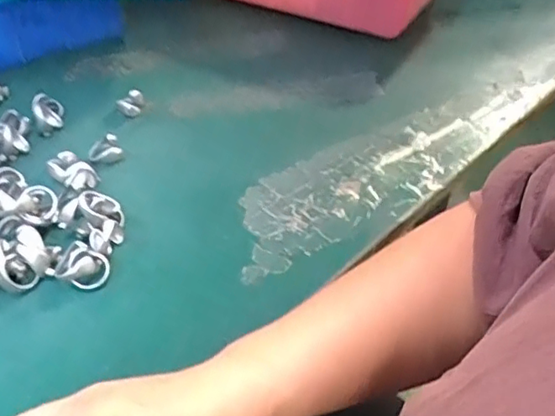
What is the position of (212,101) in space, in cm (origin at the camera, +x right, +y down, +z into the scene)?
(-6.0, -9.8, 52.7)

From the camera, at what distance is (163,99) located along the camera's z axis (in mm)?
527

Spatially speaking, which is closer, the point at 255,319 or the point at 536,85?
the point at 255,319

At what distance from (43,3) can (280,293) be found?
14.76 inches

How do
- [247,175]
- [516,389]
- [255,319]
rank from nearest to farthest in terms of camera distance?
[516,389], [255,319], [247,175]

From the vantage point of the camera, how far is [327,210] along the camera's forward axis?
1.385 ft

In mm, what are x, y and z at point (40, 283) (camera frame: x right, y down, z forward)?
(-150, 48, 368)

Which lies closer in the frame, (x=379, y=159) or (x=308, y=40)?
(x=379, y=159)

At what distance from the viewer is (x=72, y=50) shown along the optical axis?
1.898 ft

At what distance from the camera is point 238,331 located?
13.75 inches

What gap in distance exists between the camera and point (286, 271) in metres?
0.382

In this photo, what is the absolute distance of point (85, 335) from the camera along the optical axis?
1.124 ft

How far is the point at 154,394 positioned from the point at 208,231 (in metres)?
0.163

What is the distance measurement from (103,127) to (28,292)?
0.183 metres

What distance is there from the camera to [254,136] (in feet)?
1.596

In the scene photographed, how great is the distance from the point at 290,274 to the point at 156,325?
92 mm

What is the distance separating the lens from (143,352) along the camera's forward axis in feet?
1.087

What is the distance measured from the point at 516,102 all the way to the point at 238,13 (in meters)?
0.315

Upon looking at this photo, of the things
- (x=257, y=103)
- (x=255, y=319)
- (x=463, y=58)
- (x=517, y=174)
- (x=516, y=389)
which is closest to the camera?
(x=516, y=389)

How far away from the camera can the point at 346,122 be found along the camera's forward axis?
0.532m

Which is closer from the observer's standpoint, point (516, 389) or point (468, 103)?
point (516, 389)

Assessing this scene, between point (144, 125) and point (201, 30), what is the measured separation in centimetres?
16.2

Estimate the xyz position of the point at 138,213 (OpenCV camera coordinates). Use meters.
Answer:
(-0.099, 0.004, 0.413)
